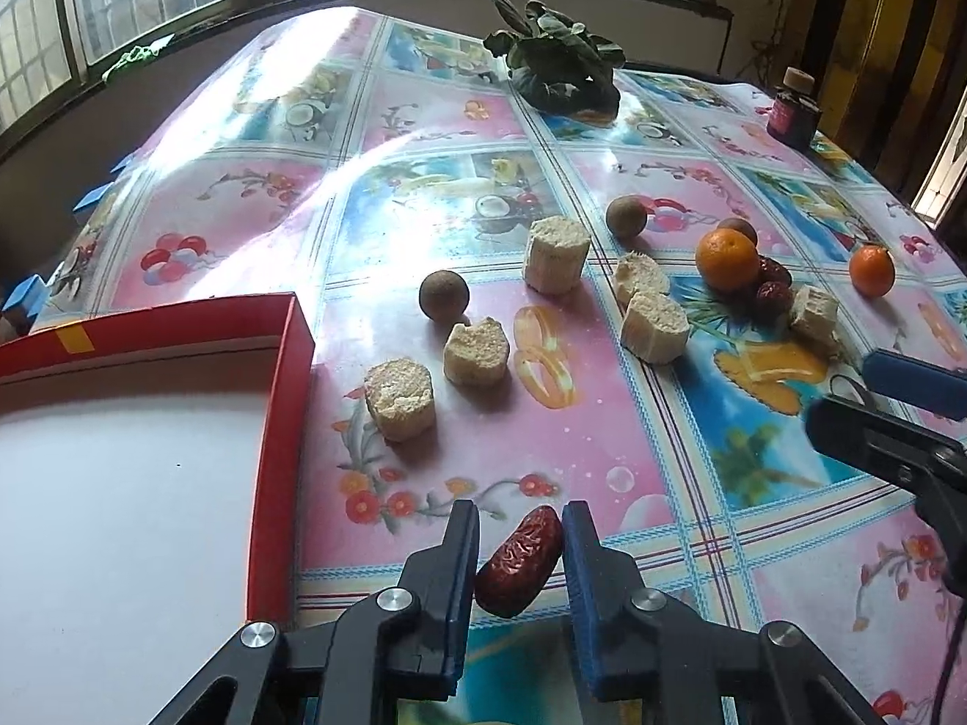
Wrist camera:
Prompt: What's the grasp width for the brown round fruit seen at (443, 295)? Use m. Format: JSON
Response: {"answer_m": 0.02}

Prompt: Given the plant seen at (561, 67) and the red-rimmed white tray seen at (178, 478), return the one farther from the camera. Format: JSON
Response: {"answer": "plant"}

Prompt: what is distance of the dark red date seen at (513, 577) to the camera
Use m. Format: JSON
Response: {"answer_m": 0.10}

